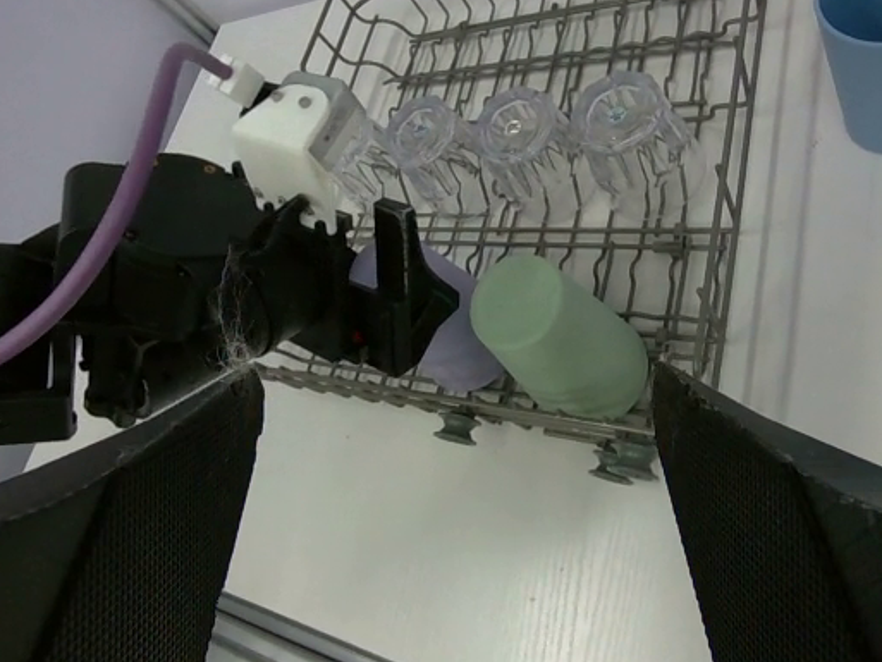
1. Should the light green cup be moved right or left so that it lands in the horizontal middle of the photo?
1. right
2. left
2
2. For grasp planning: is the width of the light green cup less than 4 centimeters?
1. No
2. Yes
1
